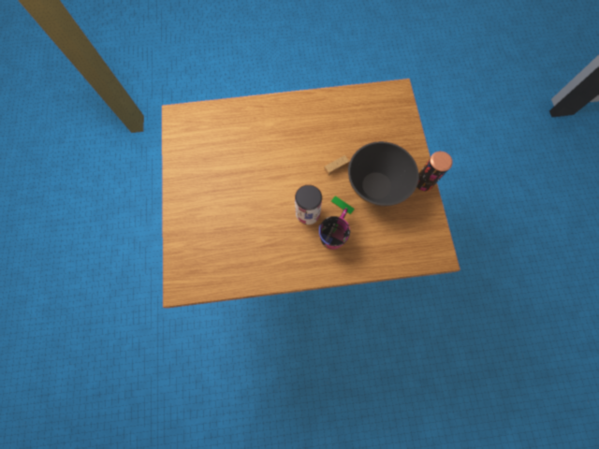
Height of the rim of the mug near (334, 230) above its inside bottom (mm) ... 62
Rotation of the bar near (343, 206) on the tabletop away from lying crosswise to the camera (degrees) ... 37
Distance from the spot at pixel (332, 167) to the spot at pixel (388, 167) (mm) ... 155
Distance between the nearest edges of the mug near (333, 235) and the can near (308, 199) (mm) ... 23
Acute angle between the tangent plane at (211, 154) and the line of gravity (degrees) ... 90
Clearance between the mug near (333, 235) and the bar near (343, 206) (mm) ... 22
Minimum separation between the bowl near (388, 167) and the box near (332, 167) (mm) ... 33
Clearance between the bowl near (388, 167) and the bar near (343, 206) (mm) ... 37
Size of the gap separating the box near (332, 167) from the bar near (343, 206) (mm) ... 63
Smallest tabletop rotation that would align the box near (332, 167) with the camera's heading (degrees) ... 61
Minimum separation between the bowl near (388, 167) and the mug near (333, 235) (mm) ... 42
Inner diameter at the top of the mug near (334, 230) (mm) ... 73
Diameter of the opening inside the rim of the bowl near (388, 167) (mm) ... 170
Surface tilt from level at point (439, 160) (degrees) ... 1
